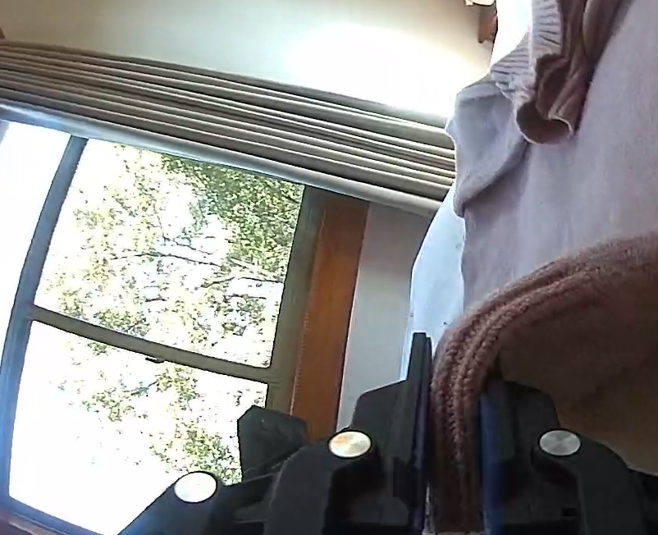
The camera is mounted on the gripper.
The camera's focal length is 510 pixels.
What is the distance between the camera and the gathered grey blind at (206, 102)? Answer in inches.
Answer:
60 inches
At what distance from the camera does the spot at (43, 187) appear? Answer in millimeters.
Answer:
1643 millimeters
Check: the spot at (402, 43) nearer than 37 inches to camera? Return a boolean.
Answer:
false
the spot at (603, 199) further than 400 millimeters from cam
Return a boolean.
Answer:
false
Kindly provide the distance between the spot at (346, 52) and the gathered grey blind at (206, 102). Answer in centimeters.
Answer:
59 centimeters
